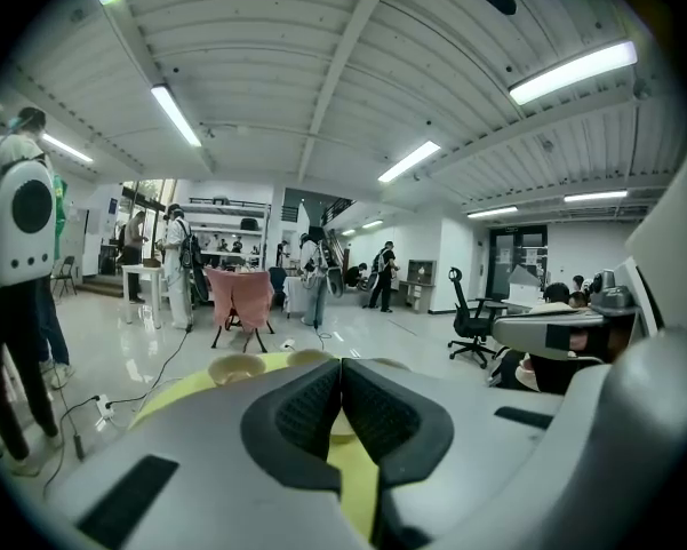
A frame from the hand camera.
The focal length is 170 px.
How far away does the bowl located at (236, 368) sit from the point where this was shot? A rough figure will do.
Approximately 32 cm
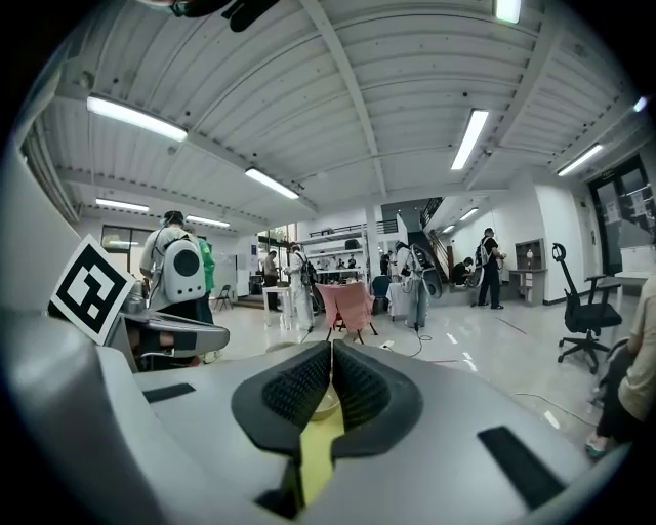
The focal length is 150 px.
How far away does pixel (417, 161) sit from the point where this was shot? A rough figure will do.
Approximately 238 cm
